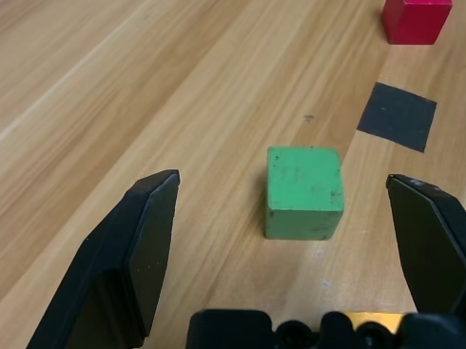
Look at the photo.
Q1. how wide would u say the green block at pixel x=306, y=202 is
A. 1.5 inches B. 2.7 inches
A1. A

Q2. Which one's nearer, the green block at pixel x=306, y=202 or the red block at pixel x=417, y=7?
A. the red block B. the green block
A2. B

